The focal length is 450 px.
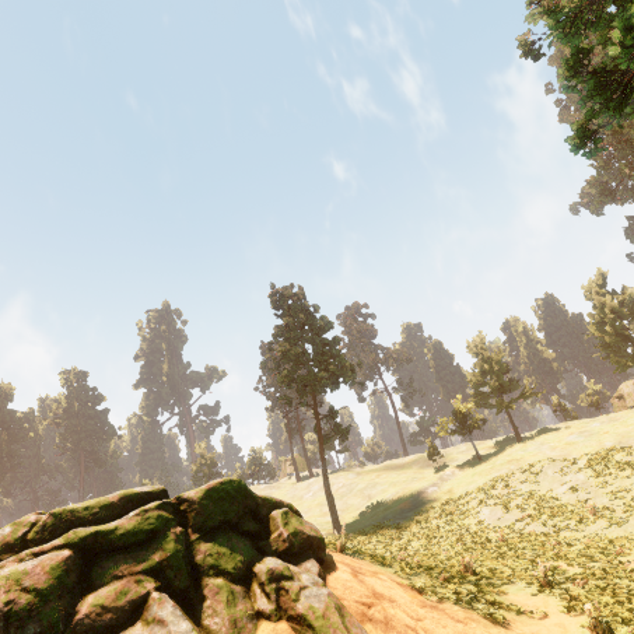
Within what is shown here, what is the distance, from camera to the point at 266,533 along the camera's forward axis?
460 inches

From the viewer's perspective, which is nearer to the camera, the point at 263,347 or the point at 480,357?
the point at 480,357

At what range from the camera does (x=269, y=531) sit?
11.7m

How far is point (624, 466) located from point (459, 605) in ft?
73.5

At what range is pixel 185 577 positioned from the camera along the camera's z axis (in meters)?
9.48

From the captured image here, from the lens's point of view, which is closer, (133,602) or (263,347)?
(133,602)

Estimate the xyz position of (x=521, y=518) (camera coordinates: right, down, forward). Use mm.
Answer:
(12685, 12508, 25444)

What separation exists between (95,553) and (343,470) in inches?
2292

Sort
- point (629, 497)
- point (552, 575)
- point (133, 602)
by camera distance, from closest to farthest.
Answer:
point (133, 602), point (552, 575), point (629, 497)

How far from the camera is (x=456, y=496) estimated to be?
114ft

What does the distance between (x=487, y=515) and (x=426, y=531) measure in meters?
4.44

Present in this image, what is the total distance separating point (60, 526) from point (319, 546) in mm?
6179

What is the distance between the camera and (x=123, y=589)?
8.90 metres

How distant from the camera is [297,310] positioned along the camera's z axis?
44.1m

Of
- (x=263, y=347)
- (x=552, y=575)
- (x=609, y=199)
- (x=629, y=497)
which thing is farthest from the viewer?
(x=263, y=347)

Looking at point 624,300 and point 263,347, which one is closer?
point 624,300

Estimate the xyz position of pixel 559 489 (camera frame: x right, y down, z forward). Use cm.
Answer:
(1630, 1160, 2760)

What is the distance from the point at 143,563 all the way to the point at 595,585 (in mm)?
13546

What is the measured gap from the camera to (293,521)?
1164cm

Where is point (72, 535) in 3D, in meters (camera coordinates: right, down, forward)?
(-5.05, 4.60, 9.36)

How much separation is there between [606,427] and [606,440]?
496 cm

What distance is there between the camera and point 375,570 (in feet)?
41.0

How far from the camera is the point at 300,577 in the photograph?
10.0 meters
